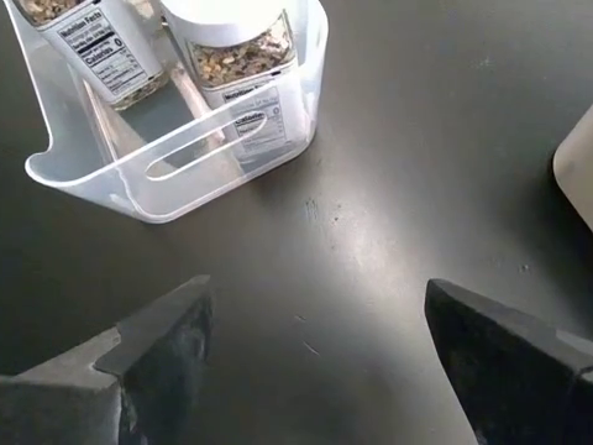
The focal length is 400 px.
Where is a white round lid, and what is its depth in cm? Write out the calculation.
Location: (218, 24)
Edges: (169, 23), (273, 23)
Size in pixels = 273 − 169 = 104 px
Actual size ≈ 3.7 cm
Distance from the camera = focal length × actual size ÷ size in pixels = 400 × 3.7 ÷ 104 = 14.2 cm
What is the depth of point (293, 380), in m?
0.20
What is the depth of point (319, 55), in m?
0.16
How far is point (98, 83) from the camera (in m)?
0.23
